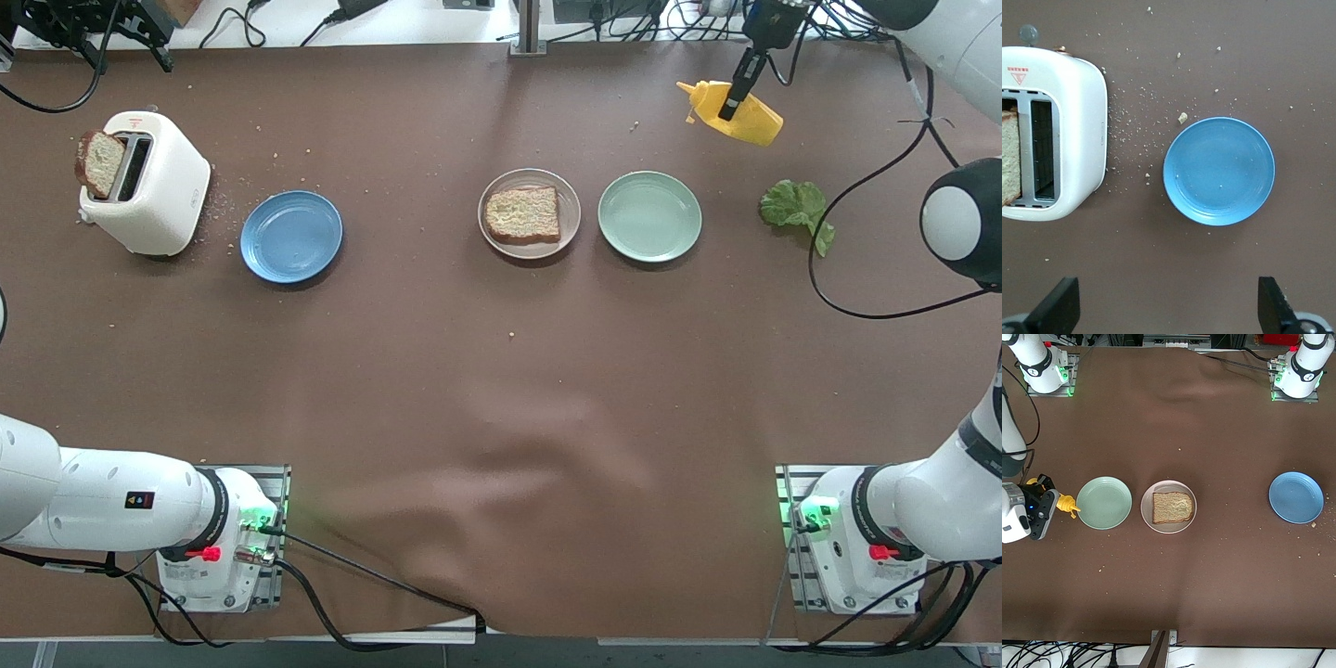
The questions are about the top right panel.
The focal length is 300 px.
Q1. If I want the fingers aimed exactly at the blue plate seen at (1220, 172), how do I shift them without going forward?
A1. Right: 6.7 centimetres, up: 2.2 centimetres.

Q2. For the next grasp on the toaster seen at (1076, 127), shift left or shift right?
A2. Left.

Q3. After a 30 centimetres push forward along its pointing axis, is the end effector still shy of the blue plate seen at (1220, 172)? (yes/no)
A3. Yes.

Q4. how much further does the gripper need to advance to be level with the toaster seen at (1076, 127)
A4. 22.3 centimetres.

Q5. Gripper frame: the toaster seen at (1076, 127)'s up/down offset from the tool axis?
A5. Up: 9.5 centimetres.

